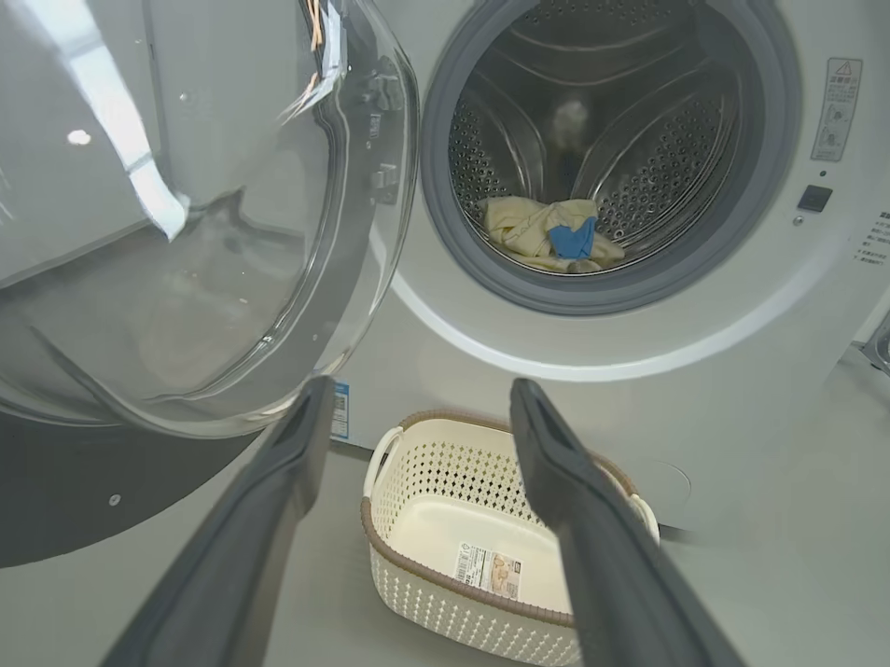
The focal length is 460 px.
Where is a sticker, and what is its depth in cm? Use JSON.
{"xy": [842, 87], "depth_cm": 34.6}
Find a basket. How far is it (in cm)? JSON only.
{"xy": [465, 548], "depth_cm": 57.6}
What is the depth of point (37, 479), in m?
0.227
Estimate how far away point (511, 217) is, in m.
0.619
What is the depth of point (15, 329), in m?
0.181
